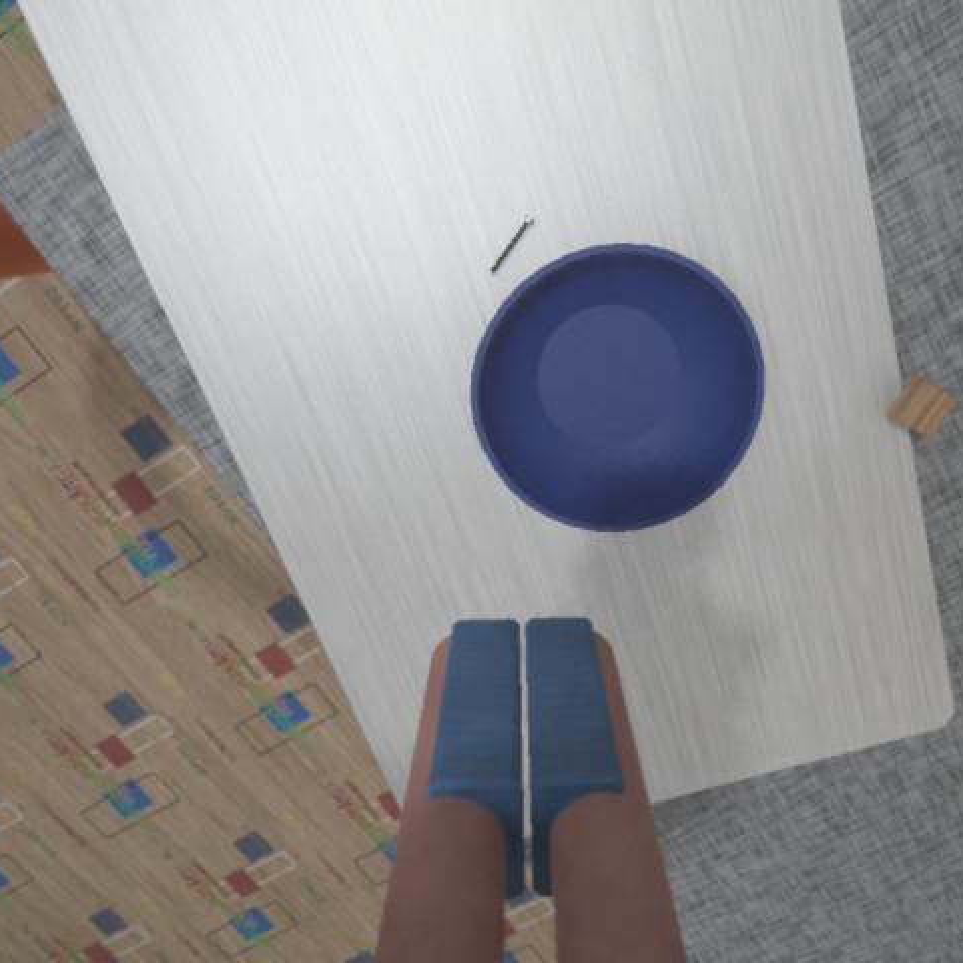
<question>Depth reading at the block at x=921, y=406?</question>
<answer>32.5cm</answer>
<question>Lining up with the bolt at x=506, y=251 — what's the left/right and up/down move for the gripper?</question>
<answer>Left 0.4cm, then up 5.4cm</answer>
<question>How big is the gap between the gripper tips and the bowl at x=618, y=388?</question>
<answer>22.9cm</answer>
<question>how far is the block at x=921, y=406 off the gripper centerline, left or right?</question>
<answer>Right 16.9cm</answer>
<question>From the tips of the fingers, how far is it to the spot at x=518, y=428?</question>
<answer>21.7cm</answer>
